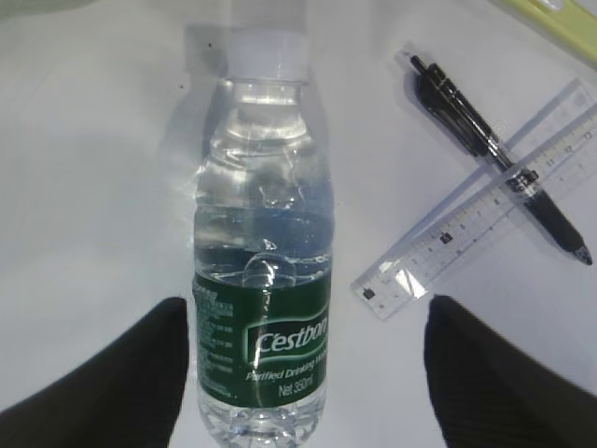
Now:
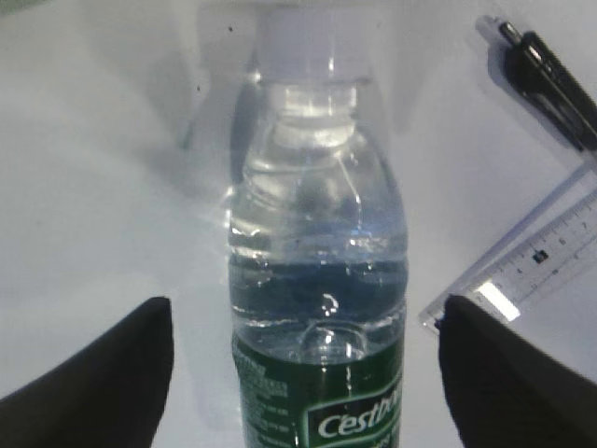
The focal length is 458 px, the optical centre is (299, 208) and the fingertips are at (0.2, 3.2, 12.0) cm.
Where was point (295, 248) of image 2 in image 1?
[246, 197]
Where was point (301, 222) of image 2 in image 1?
[252, 179]
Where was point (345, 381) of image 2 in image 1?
[278, 304]
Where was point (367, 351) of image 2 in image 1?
[297, 283]
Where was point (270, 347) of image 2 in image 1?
[221, 276]
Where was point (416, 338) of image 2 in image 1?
[346, 302]
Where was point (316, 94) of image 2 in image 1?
[269, 88]
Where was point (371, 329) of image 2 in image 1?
[301, 266]
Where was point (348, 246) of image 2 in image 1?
[288, 200]
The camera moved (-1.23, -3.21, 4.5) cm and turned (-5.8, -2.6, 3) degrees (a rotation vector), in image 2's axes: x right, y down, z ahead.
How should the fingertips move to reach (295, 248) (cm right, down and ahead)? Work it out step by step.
In image 1: (246, 197)
Lens distortion: small
With the camera's turn undone = (246, 197) rotated by (5.8, 2.6, -3) degrees = (265, 153)
Parallax in y = 153 - 248 = -95 px
Pixels from centre = 153 - 208 = -55 px
Depth = (focal length * move down - pixels from centre * move ahead) / parallax = (458 * (-3.21) - (-55) * 4.5) / (-95) = (-1470.18 - (-247.5)) / (-95) = -1222.68 / (-95) = 12.9 cm
Right of the camera = (x - centre x) * depth / focal length = (295 - 299) * 12.9 / 458 = -0.1 cm
Down from the camera = (y - centre y) * depth / focal length = (248 - 208) * 12.9 / 458 = 1.1 cm
From the fingertips = (right, down, depth) - fingertips = (-0.1, 1.1, 12.9) - (0.2, 3.2, 12.0) = (-0.3, -2.1, 0.9) cm
If I closed now, would that point be between the fingertips? maybe
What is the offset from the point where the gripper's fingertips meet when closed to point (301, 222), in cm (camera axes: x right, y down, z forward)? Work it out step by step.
In image 1: (252, 179)
Lens distortion: small
With the camera's turn undone = (252, 179) rotated by (5.8, 2.6, -3) degrees = (270, 134)
Parallax in y = 134 - 222 = -88 px
Pixels from centre = 134 - 208 = -74 px
Depth = (focal length * move down - pixels from centre * move ahead) / parallax = (458 * (-3.21) - (-74) * 4.5) / (-88) = (-1470.18 - (-333)) / (-88) = -1137.18 / (-88) = 12.9 cm
Right of the camera = (x - centre x) * depth / focal length = (301 - 299) * 12.9 / 458 = 0.1 cm
Down from the camera = (y - centre y) * depth / focal length = (222 - 208) * 12.9 / 458 = 0.4 cm
From the fingertips = (right, down, depth) - fingertips = (0.1, 0.4, 12.9) - (0.2, 3.2, 12.0) = (-0.1, -2.8, 0.9) cm
If I closed now, would that point be between the fingertips? no
